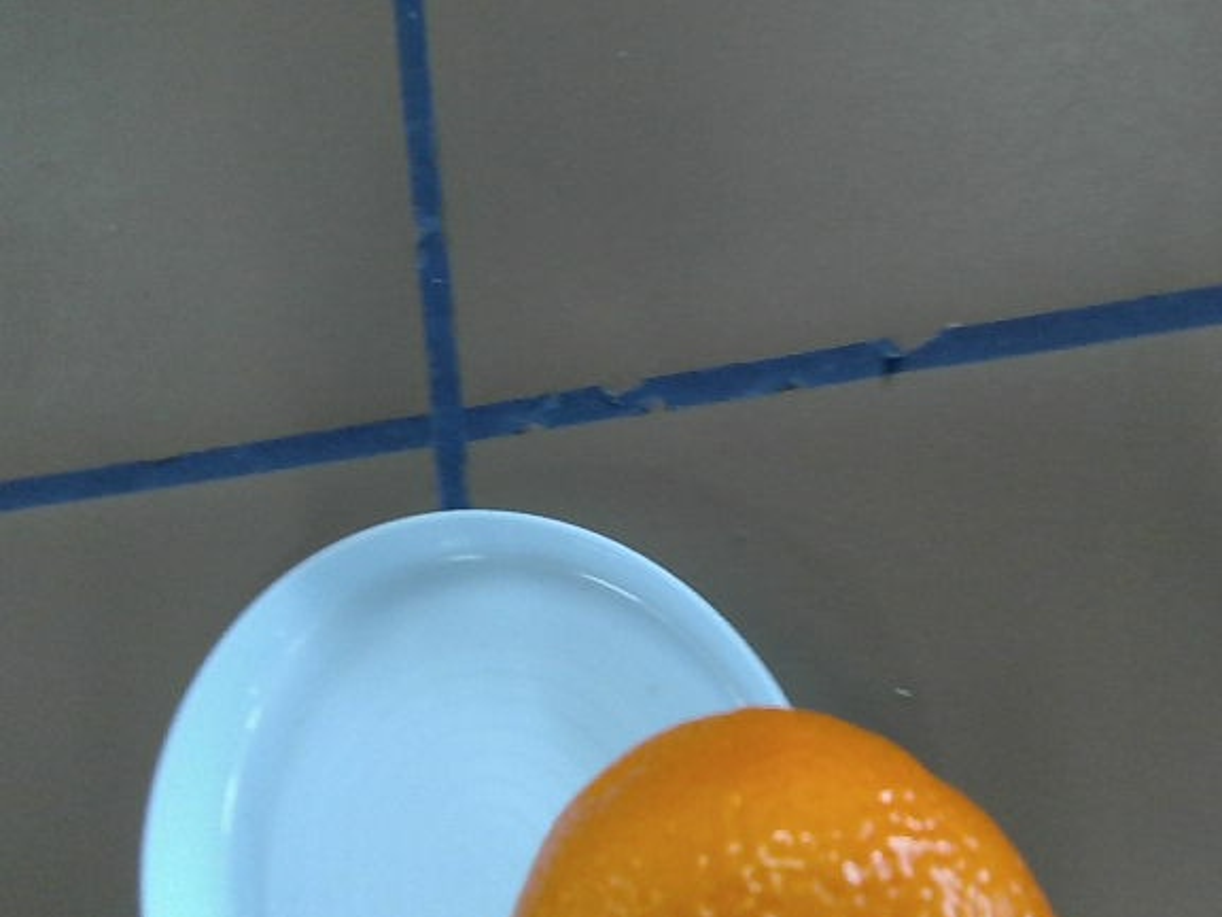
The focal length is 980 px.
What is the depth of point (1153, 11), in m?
0.256
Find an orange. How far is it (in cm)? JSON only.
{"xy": [788, 854], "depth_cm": 10.0}
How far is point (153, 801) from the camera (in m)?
0.270
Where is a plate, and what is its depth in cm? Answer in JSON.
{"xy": [406, 750], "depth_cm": 27.2}
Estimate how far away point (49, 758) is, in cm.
30.2
